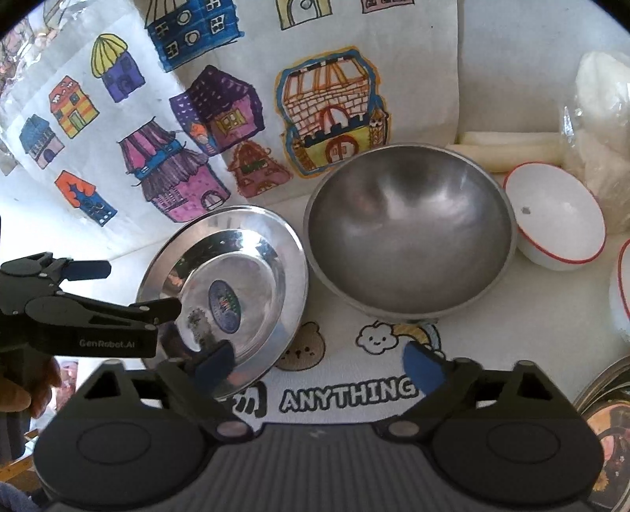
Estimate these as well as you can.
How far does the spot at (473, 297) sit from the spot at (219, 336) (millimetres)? 175 mm
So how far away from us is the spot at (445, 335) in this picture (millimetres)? 167 mm
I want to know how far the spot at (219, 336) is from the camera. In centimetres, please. 21 cm
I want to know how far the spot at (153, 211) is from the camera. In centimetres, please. 24 cm
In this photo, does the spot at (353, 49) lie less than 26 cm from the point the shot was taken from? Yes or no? yes
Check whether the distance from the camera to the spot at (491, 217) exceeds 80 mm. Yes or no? yes
